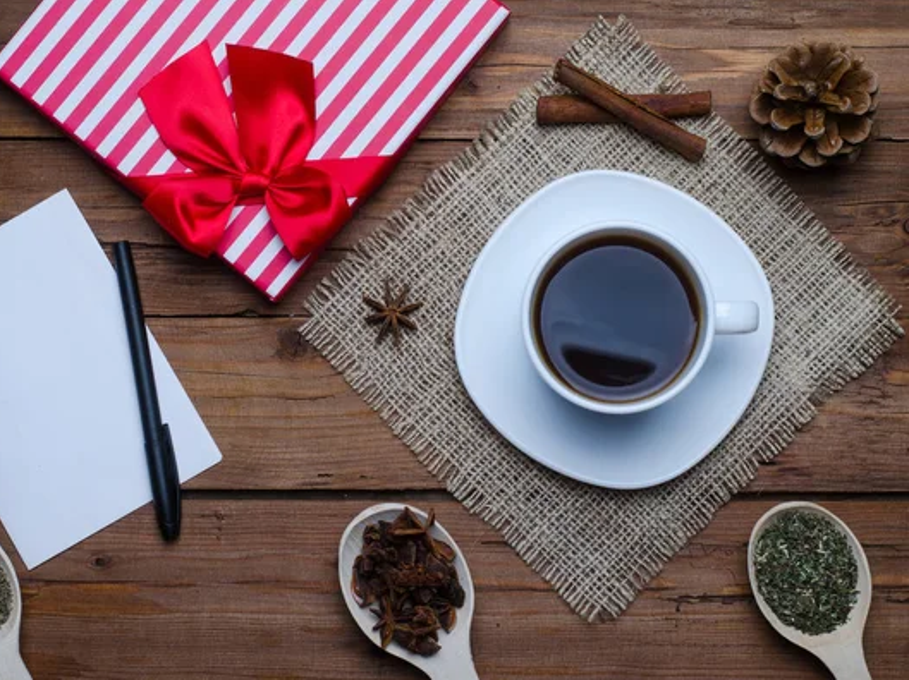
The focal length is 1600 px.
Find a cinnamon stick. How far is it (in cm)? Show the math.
Location: (598, 115)
Edges: (536, 112), (710, 102)
Span in pixels = √((710 − 536)² + (112 − 102)²) = 174 px
Actual span ≈ 8.6 cm
Depth = focal length × actual span ÷ span in pixels = 1600 × 8.6 ÷ 174 = 79.1 cm
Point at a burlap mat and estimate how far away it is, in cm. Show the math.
Location: (447, 251)
Edges: (359, 390), (849, 261)
Span in pixels = √((849 − 359)² + (390 − 261)²) = 507 px
Actual span ≈ 25.1 cm
Depth = focal length × actual span ÷ span in pixels = 1600 × 25.1 ÷ 507 = 79.2 cm
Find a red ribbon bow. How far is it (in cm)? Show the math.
Location: (248, 150)
Edges: (145, 88), (347, 215)
Span in pixels = √((347 − 145)² + (215 − 88)²) = 239 px
Actual span ≈ 11.9 cm
Depth = focal length × actual span ÷ span in pixels = 1600 × 11.9 ÷ 239 = 79.7 cm
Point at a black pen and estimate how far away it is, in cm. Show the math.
Location: (148, 402)
Edges: (121, 244), (172, 540)
Span in pixels = √((172 − 121)² + (540 − 244)²) = 300 px
Actual span ≈ 14.9 cm
Depth = focal length × actual span ÷ span in pixels = 1600 × 14.9 ÷ 300 = 79.5 cm
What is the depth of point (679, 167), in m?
0.794
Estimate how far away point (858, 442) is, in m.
0.793
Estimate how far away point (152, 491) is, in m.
0.801
